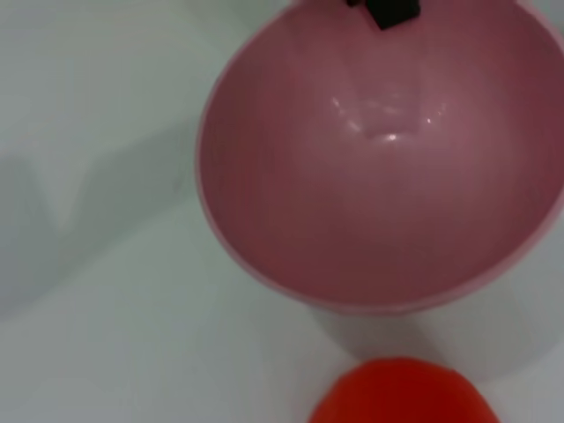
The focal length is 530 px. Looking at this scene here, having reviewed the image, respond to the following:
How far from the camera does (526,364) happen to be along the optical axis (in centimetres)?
26.3

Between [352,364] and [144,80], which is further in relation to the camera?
[144,80]

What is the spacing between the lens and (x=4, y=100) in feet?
1.364

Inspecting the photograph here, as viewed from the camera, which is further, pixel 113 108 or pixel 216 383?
pixel 113 108

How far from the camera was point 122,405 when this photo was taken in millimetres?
277

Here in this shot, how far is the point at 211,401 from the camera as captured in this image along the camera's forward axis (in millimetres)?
274

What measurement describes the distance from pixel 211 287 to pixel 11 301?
0.392 feet

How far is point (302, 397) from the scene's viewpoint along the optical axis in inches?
10.63

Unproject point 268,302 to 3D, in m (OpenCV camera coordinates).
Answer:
(-0.011, 0.051, 0.301)

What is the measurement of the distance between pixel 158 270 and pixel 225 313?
5.2cm

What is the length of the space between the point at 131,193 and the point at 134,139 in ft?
0.157

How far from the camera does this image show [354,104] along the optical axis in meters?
0.282

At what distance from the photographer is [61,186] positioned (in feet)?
1.177

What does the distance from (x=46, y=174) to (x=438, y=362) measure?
0.278 metres

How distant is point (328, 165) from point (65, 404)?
186mm

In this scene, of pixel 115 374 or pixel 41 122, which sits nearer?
pixel 115 374

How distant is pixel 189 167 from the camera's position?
0.360 meters

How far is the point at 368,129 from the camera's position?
286 millimetres

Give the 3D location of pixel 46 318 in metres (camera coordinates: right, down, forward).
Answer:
(-0.139, 0.061, 0.311)

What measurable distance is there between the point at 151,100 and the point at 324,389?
0.817 feet

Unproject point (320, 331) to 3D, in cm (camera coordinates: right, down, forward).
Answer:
(1.7, 6.4, 28.8)
